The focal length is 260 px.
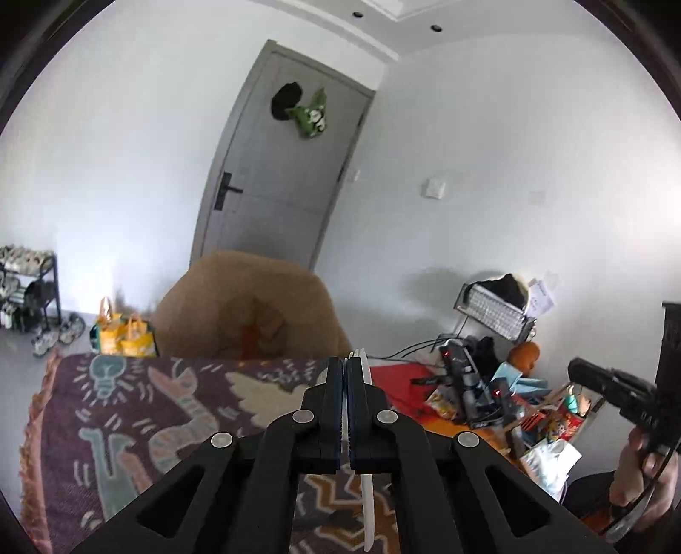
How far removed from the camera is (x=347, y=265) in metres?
1.515

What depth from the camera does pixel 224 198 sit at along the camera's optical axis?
1.325 metres

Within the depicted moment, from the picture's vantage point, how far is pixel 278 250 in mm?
1655

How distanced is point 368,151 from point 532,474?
1709 mm

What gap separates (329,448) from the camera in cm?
6.8

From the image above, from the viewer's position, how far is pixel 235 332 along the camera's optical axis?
65.0cm

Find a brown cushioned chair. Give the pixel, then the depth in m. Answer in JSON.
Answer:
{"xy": [251, 315], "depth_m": 0.675}

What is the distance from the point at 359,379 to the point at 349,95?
184.9cm

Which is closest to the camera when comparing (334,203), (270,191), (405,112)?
(405,112)

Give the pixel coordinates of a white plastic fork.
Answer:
[367, 503]

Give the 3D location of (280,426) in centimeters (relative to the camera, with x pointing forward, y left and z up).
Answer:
(7.2, 1.9, -4.0)

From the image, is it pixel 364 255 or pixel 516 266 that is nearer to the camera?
pixel 516 266

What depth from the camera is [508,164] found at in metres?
0.749

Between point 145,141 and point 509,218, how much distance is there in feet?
5.736

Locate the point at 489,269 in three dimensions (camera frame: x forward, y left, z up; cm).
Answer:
(82.3, -51.9, 9.6)

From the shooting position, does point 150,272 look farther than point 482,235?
Yes

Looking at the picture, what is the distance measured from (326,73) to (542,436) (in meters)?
2.041

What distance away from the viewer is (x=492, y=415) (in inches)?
18.36

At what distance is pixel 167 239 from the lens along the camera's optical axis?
1248 mm
